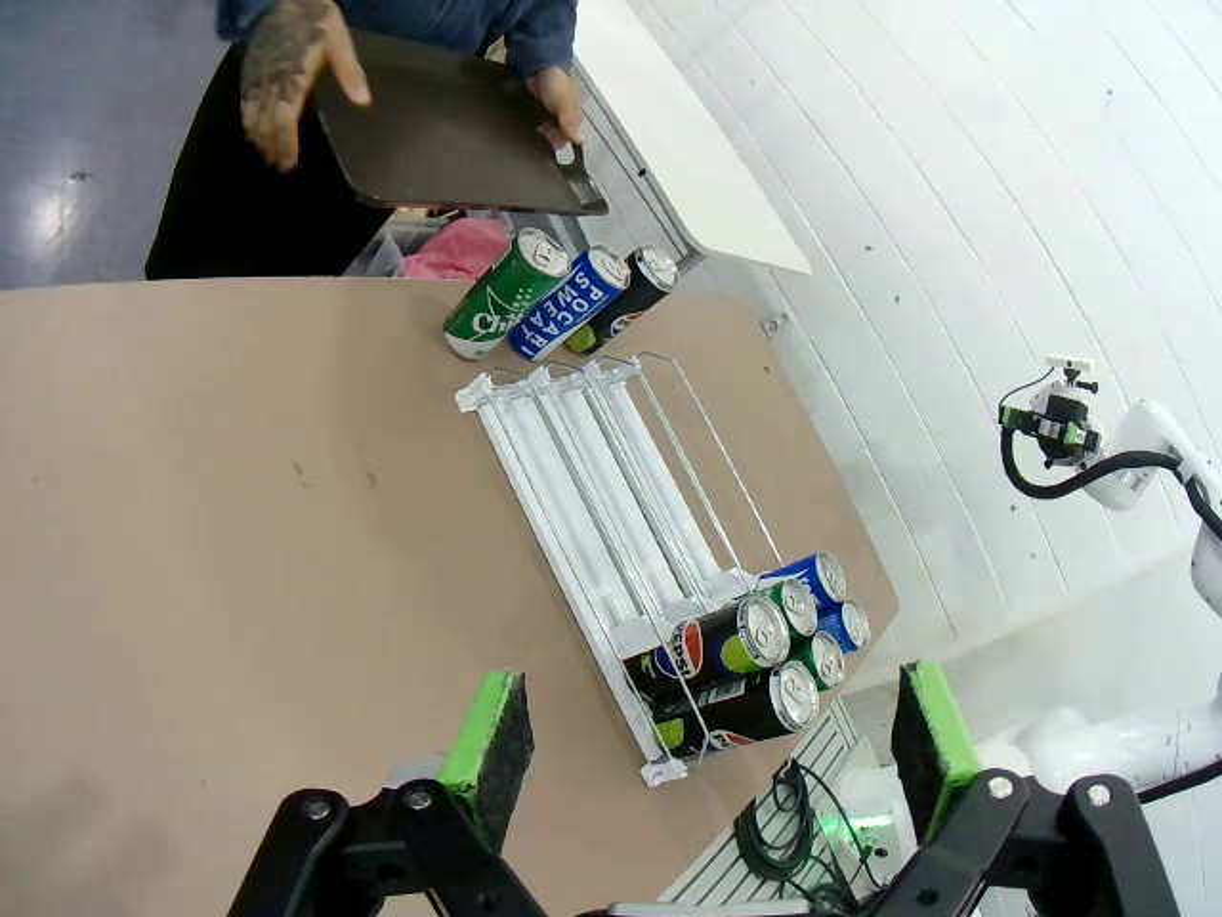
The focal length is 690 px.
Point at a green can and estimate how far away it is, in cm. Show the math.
Position in the image: (531, 266)
Edges: (484, 276), (522, 314)
Span in the image = √((522 − 484)² + (314 − 276)²) = 54 px
Physical span ≈ 4.5 cm
Distance = focal length × physical span ÷ span in the image = 690 × 4.5 ÷ 54 = 57.5 cm
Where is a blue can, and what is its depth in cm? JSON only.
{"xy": [842, 619], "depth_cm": 60.7}
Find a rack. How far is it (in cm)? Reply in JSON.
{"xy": [634, 558], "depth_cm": 65.0}
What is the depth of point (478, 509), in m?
0.556
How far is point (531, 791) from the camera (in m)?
0.473
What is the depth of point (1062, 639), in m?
1.613
